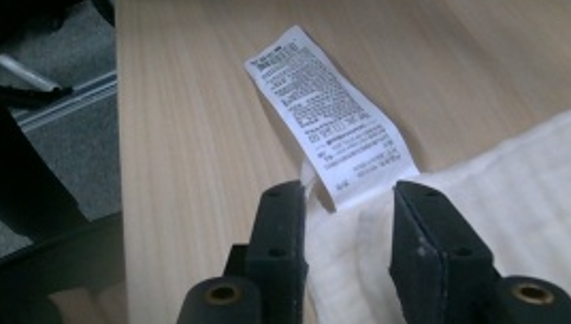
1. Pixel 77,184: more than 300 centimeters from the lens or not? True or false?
false
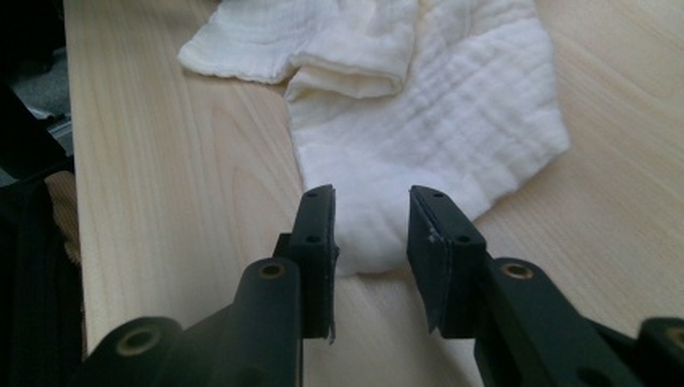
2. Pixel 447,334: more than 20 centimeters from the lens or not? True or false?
false
